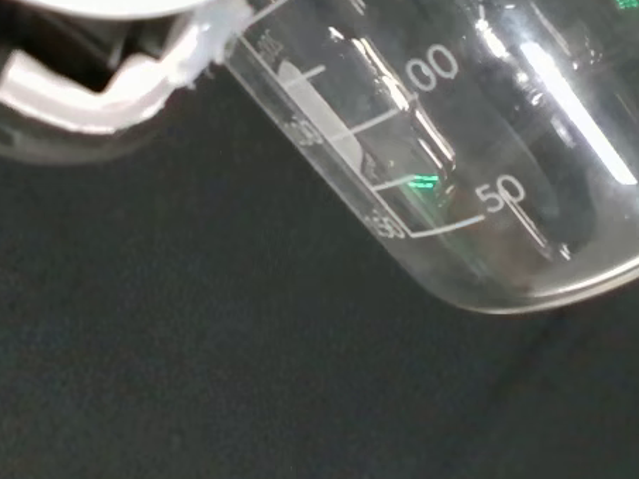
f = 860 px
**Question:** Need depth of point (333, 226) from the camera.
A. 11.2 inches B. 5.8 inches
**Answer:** A. 11.2 inches

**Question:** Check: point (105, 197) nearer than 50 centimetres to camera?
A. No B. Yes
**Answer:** B. Yes

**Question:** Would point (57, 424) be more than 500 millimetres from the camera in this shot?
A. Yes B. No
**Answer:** B. No

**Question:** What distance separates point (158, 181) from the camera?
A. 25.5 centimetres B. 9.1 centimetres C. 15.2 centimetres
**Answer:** A. 25.5 centimetres

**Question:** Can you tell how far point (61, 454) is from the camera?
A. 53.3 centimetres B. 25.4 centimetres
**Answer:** B. 25.4 centimetres

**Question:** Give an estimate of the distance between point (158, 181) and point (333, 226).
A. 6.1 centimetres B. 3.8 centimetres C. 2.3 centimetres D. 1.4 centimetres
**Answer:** A. 6.1 centimetres

